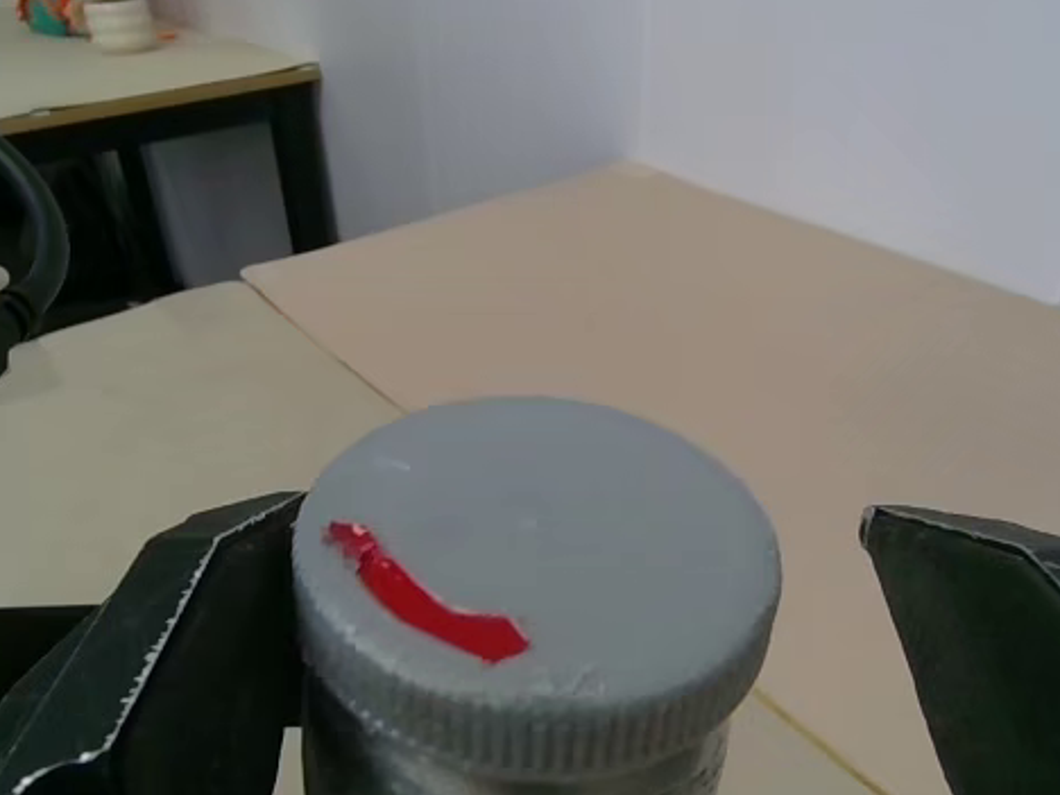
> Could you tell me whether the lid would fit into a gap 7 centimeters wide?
Yes
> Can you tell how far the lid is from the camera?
7.7 centimeters
